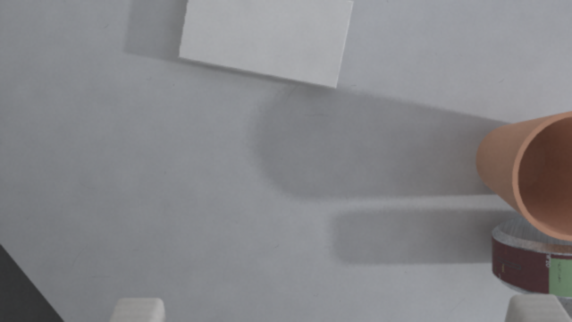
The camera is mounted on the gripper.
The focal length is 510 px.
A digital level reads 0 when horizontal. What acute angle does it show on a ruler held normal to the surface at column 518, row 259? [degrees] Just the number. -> 29
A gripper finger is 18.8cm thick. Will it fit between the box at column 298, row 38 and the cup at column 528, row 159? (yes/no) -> no
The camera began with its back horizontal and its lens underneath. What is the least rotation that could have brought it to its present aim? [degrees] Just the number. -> 6
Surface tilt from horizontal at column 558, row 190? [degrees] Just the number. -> 83
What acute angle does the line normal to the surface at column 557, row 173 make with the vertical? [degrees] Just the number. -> 83
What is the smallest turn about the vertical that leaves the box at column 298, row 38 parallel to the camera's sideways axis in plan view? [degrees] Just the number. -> 11
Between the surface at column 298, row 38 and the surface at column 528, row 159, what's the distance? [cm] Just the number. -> 18.7
